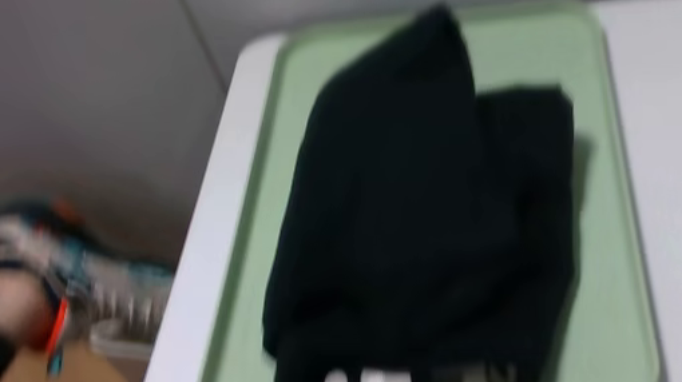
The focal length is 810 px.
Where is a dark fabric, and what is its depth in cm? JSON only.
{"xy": [423, 262], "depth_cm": 43.7}
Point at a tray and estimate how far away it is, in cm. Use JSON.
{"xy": [605, 375], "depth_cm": 43.1}
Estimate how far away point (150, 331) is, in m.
0.850
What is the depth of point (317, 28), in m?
0.679
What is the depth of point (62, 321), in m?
0.807
